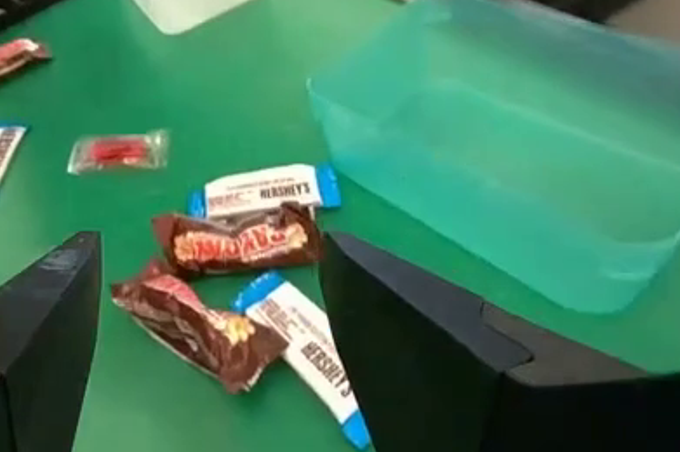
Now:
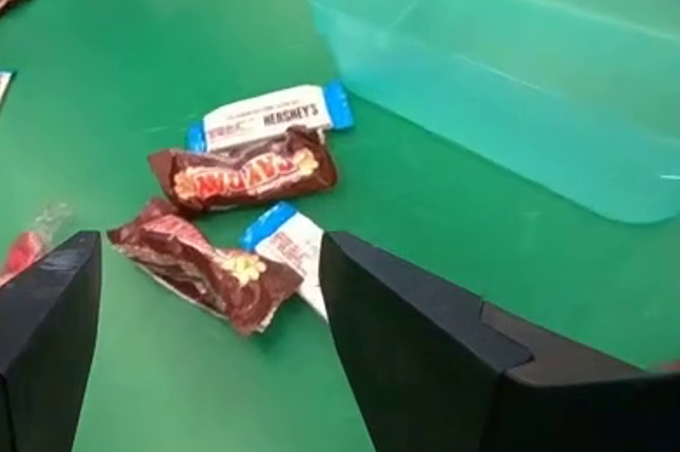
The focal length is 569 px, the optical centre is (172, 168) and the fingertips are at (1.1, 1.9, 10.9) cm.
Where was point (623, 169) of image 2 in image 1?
[575, 265]
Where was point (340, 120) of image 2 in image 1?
[329, 200]
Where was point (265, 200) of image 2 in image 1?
[257, 268]
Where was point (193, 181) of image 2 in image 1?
[192, 245]
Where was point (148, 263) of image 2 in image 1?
[145, 318]
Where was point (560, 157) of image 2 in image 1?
[523, 249]
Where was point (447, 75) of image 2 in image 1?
[429, 168]
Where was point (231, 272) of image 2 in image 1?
[223, 332]
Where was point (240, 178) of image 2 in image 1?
[236, 245]
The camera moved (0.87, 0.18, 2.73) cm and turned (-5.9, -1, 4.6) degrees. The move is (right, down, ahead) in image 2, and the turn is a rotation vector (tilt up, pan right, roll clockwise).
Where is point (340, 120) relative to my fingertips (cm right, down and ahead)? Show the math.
Match in image 1: (329, 200)
Lens distortion: small
With the camera's turn undone = (329, 200) rotated by (5.9, 1, -4.6) degrees = (340, 128)
Parallax in y = 128 - 120 = 8 px, too small to triangulate
Depth ≈ 31.0 cm
Right of the camera = (x - centre x) · depth / focal length = (340 - 172) · 31.0 / 569 = 9.2 cm
Down from the camera = (y - centre y) · depth / focal length = (120 - 168) · 31.0 / 569 = -2.6 cm
From the fingertips = (right, down, depth) - fingertips = (9.2, -2.6, 31.0) - (1.1, 1.9, 10.9) = (8.1, -4.5, 20.1) cm
Between the fingers? no
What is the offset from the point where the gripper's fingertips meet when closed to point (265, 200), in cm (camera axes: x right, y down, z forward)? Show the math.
Match in image 1: (257, 268)
Lens distortion: small
With the camera's turn undone = (257, 268) rotated by (5.9, 1, -4.6) degrees = (271, 201)
Parallax in x = 271 - 265 = 6 px, too small to triangulate
Depth ≈ 29.5 cm
Right of the camera = (x - centre x) · depth / focal length = (265 - 172) · 29.5 / 569 = 4.8 cm
Down from the camera = (y - centre y) · depth / focal length = (200 - 168) · 29.5 / 569 = 1.7 cm
From the fingertips = (right, down, depth) - fingertips = (4.8, 1.7, 29.5) - (1.1, 1.9, 10.9) = (3.7, -0.2, 18.6) cm
Between the fingers? no
